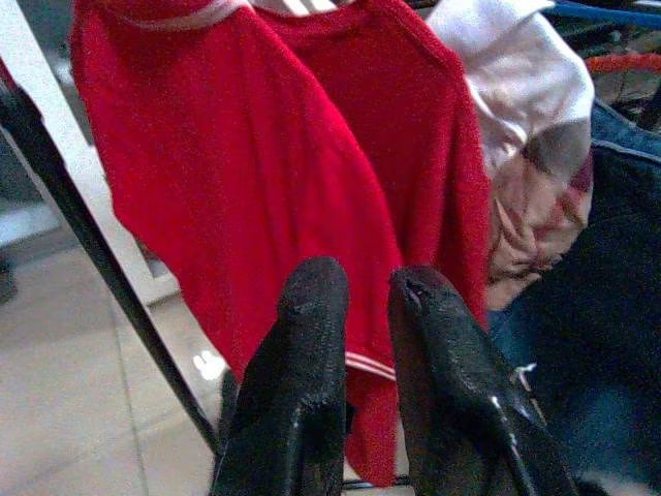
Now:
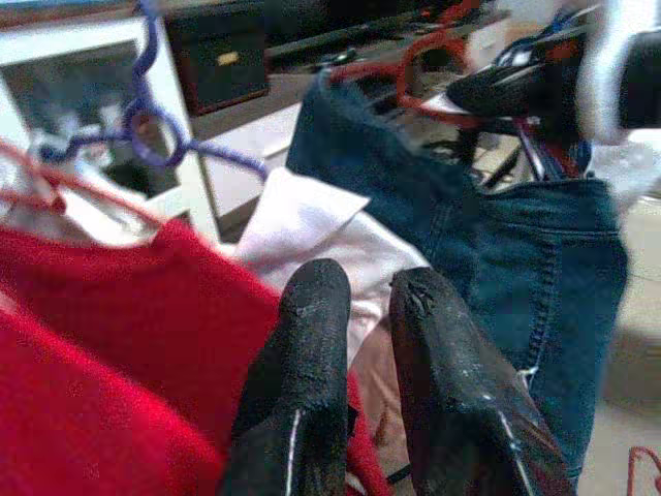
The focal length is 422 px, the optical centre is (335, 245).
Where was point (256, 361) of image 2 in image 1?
on the gripper
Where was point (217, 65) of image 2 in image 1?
out of view
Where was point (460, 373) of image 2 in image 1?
on the gripper
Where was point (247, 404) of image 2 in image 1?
on the gripper
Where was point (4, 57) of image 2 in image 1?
out of view
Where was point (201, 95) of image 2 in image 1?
out of view
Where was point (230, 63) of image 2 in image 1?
out of view
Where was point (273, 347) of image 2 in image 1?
on the gripper
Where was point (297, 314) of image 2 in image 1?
on the gripper
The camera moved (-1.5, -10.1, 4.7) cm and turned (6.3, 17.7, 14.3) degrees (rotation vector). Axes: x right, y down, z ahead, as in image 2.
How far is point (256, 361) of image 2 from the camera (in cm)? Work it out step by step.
Same point in image 1: it moves with the camera, so can't triangulate
Depth ≈ 6.8 cm
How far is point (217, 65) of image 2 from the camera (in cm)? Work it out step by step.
Same point in image 1: out of view, so can't triangulate
Depth ≈ 98.1 cm
